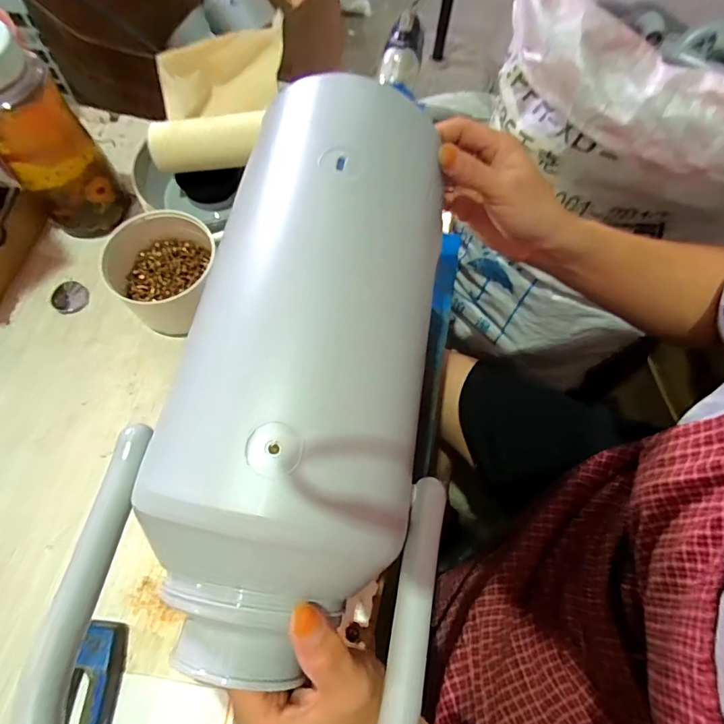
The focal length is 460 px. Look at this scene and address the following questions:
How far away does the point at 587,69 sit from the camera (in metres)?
0.403

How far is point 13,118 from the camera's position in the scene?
0.414m

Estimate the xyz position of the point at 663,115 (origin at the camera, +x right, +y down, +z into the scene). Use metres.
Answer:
(0.255, -0.209, 0.390)

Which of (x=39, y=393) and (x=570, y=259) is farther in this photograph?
(x=39, y=393)

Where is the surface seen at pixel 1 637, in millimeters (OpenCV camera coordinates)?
(-309, 236, 395)

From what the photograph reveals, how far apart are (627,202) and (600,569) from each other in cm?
37.6

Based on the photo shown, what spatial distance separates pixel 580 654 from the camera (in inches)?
17.51

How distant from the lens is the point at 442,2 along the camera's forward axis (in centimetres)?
155.8

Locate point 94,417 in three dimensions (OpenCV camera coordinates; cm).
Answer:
(-27.5, 5.7, 47.3)

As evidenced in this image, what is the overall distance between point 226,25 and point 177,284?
1.008 metres

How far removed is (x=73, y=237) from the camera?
1.792ft

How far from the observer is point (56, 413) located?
47.5cm

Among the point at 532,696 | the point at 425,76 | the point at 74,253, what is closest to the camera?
the point at 532,696

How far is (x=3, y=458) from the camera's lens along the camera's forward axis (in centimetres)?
45.3

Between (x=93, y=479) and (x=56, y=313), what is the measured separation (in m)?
0.197

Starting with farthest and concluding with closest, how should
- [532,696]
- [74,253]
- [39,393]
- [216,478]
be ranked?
[74,253] → [39,393] → [532,696] → [216,478]

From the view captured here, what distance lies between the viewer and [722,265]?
1.296 ft

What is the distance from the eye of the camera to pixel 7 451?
45.7 cm

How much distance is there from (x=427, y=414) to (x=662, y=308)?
0.229 metres

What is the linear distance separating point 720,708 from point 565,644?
266mm

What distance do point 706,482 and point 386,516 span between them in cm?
20.7

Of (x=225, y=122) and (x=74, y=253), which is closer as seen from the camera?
(x=225, y=122)
